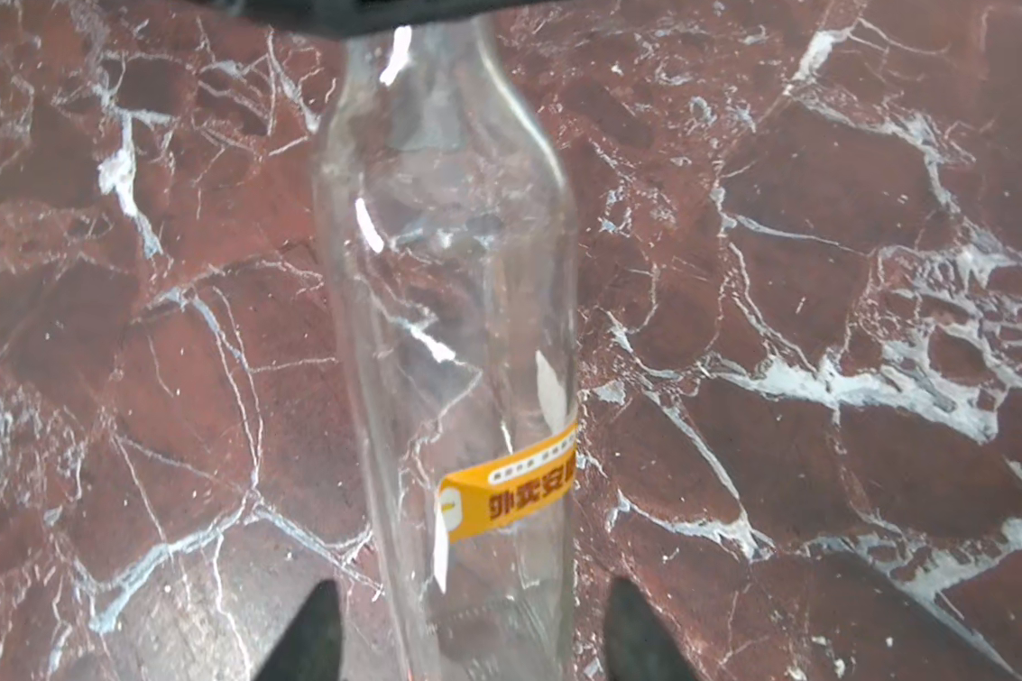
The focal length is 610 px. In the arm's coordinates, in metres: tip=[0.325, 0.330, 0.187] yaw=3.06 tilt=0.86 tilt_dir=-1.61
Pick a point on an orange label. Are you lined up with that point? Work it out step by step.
Orange label: pixel (499, 491)
Spot straight below the gripper: (492, 565)
Gap right in the image ≈ 0.003 m
Gap up in the image ≈ 0.019 m
Image right, in the arm's axes = (cos(yaw), sin(yaw)) = (cos(3.06), sin(3.06)) = (-0.997, 0.082)
Image up, in the arm's axes = (-sin(yaw), cos(yaw)) = (-0.082, -0.997)
Move = gap right × image right + gap up × image up = 0.003 × (-0.997, 0.082) + 0.019 × (-0.082, -0.997) = (-0.005, -0.019) m
Target = tip + move = (0.325, 0.330) + (-0.005, -0.019) = (0.320, 0.311) m
Length of the move = √((-0.005)² + (-0.019)²) = 0.01965 m
Lined up (within 0.02 m)? 0.01965 < 0.02, so yes
